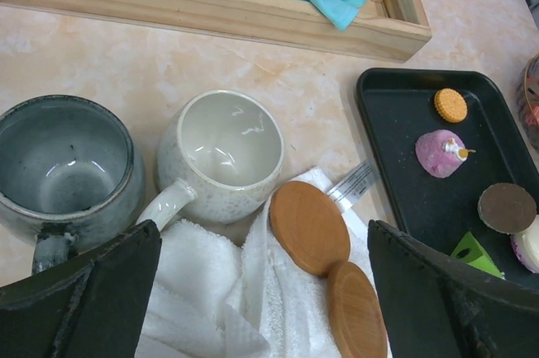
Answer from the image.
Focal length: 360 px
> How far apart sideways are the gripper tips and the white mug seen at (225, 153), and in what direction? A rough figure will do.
34 millimetres to the left
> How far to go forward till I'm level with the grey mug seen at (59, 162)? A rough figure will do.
108 millimetres
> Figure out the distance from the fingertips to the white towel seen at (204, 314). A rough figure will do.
98 millimetres
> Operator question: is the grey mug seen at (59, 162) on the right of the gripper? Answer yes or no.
no
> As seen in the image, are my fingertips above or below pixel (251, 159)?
below
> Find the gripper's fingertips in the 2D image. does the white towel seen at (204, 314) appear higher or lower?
lower
